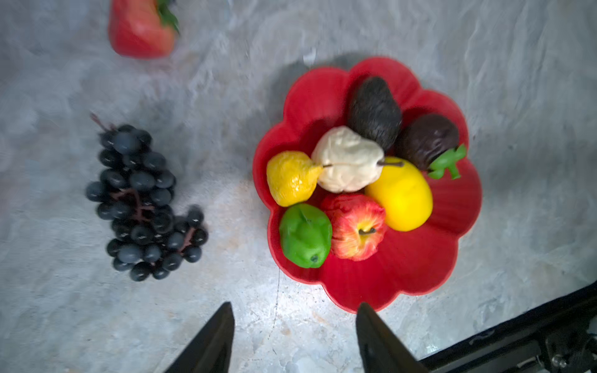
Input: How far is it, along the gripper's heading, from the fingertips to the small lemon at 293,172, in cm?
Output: Looks like 12.0 centimeters.
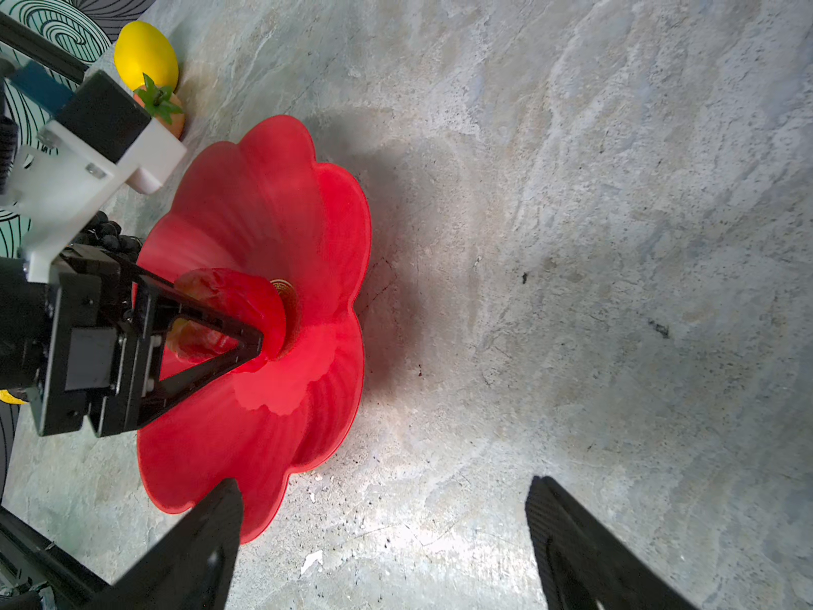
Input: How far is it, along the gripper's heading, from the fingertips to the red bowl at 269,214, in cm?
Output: Looks like 21.5 centimeters.
